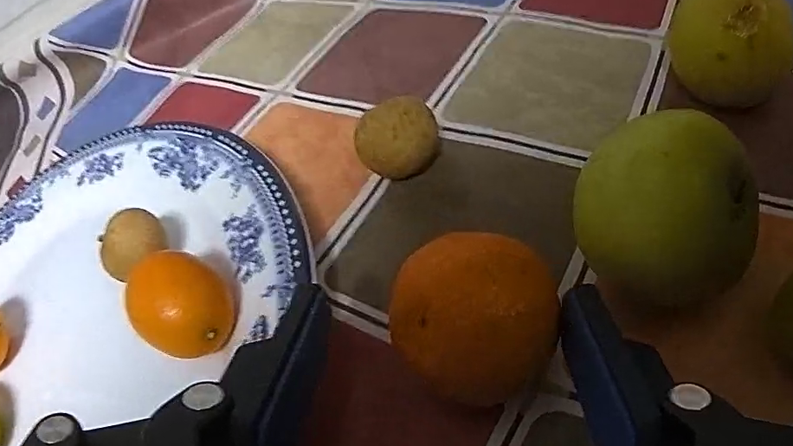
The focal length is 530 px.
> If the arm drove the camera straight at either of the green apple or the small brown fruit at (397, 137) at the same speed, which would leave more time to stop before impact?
the small brown fruit
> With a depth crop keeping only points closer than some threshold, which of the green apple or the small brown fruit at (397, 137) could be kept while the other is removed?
the green apple
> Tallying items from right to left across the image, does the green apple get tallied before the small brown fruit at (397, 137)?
yes
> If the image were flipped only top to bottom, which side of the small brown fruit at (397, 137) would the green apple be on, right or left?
right
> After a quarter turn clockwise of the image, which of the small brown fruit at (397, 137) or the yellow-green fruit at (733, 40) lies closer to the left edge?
the small brown fruit
